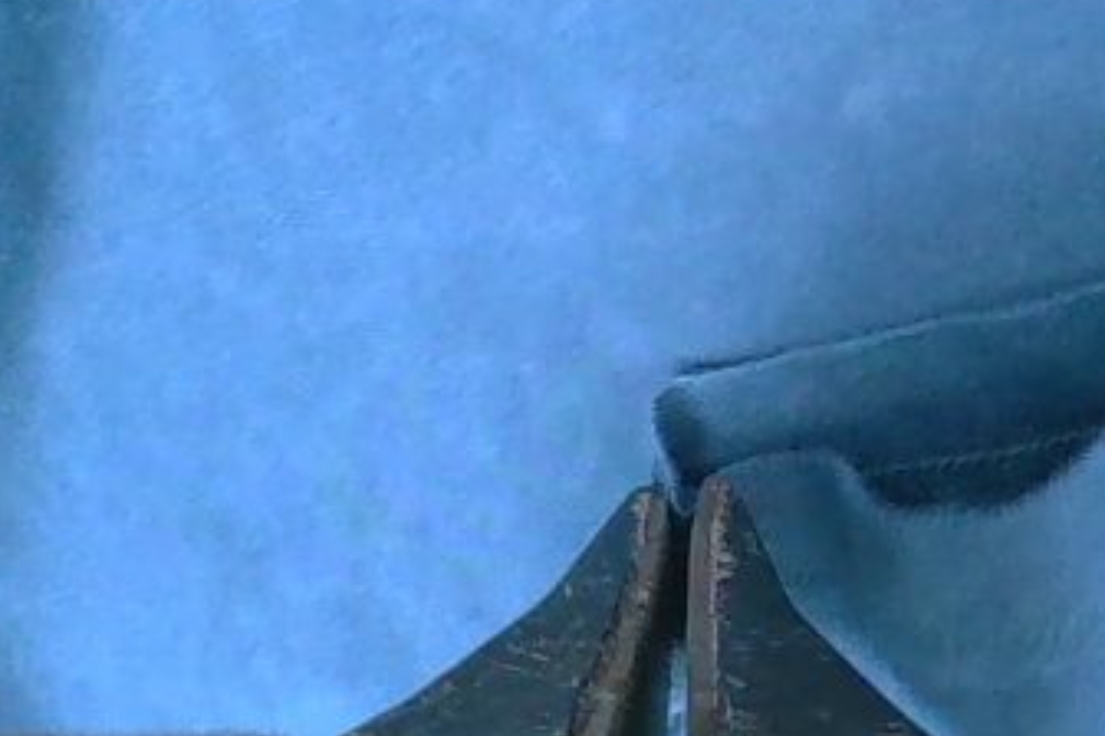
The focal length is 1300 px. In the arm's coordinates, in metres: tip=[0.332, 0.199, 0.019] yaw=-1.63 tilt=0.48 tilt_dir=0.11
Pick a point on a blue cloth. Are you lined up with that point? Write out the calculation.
Blue cloth: at (1086, 67)
Going straight down, the gripper lands at: (684, 523)
Error right in the picture ≈ 0.041 m
Error up in the picture ≈ 0.053 m
Picture right, in the arm's axes = (cos(yaw), sin(yaw)) = (cos(-1.63), sin(-1.63)) = (-0.059, -0.998)
Picture up, in the arm's axes = (-sin(yaw), cos(yaw)) = (0.998, -0.059)
Move = error right · picture right + error up · picture up = 0.041 · (-0.059, -0.998) + 0.053 · (0.998, -0.059) = (0.050, -0.044) m
Target = tip + move = (0.332, 0.199) + (0.050, -0.044) = (0.382, 0.155) m
Distance to move = √(0.050² + (-0.044)²) = 0.067 m
Lined up (within 0.02 m)? 0.067 ≥ 0.02, so no
